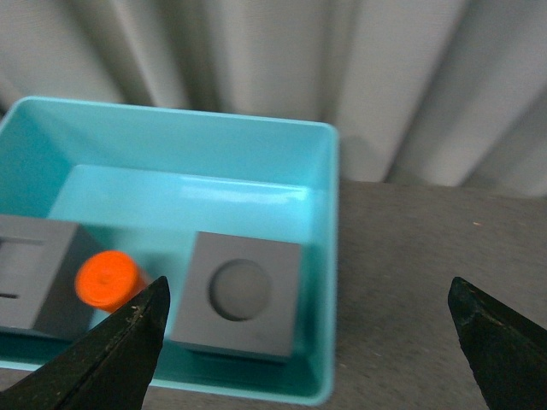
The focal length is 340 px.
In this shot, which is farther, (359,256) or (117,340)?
(359,256)

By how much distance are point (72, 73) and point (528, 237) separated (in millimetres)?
510

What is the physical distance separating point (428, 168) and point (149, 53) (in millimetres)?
333

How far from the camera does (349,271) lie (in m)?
0.362

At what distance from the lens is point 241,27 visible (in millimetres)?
268

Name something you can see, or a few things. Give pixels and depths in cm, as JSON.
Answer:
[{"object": "orange cylinder", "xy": [107, 278], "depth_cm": 26.7}, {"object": "round-recess cube", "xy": [244, 295], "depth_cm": 27.3}]

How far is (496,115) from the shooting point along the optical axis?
1.067ft

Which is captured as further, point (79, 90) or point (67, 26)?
point (79, 90)

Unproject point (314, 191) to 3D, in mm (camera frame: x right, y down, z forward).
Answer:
(47, -20, 399)

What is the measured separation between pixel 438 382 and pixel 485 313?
28.0cm

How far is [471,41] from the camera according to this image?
0.282m

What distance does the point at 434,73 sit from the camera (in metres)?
0.289

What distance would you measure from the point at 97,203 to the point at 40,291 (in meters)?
0.152

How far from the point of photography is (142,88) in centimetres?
33.7

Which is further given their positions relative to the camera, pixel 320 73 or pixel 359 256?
pixel 359 256

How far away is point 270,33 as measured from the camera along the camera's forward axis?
27.2 cm

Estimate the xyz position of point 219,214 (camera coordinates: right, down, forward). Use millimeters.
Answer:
(-62, 6, 389)

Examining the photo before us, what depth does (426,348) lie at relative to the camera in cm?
32.4
